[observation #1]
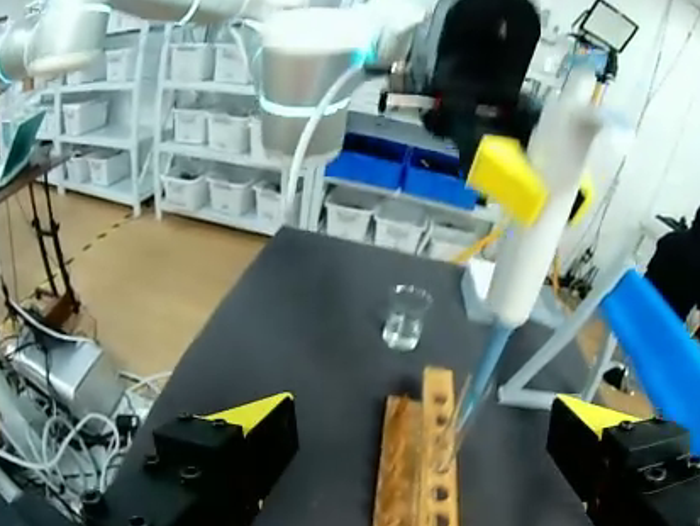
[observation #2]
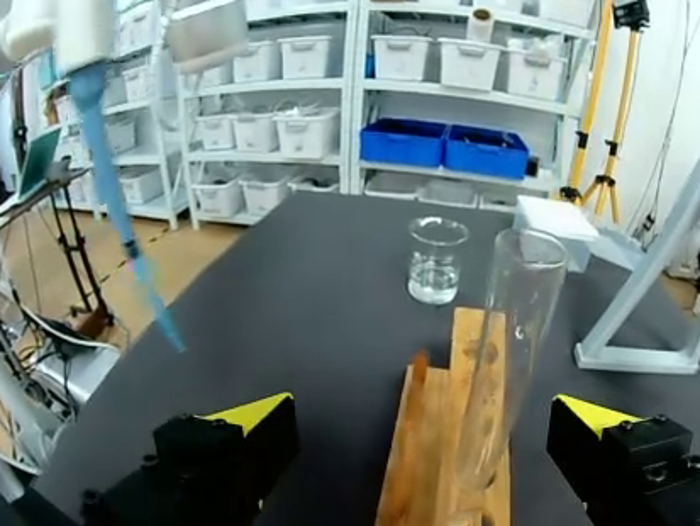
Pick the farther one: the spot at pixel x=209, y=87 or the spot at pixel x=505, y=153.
The spot at pixel x=209, y=87

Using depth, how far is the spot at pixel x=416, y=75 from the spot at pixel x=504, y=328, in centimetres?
Roughly 178.9 cm

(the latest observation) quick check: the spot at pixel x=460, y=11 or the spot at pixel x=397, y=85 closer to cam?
The spot at pixel x=460, y=11

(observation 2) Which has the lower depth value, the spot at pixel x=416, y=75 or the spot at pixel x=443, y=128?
The spot at pixel x=416, y=75

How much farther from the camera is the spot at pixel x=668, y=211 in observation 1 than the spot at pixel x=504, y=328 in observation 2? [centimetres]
189.8 cm

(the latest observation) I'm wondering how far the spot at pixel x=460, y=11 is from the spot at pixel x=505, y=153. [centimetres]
Roughly 74.3 cm

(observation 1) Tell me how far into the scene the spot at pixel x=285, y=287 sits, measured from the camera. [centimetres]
Roughly 65.8 cm

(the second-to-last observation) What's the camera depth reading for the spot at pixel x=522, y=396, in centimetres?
Roughly 47.1 cm

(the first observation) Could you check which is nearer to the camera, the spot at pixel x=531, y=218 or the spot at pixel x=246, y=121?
The spot at pixel x=531, y=218

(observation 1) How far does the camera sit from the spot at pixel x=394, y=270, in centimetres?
Roughly 76.6 cm

